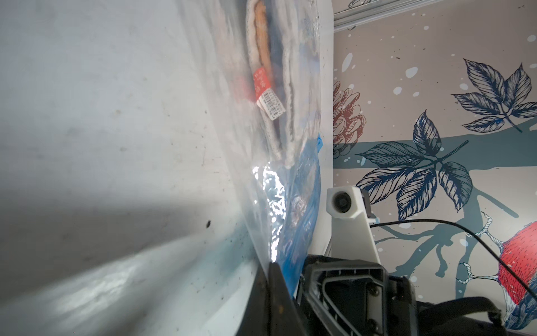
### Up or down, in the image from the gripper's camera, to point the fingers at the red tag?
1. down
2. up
2

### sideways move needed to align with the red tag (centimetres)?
left 0.4 centimeters

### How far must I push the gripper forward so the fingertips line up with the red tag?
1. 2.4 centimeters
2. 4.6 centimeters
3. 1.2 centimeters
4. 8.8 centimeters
4

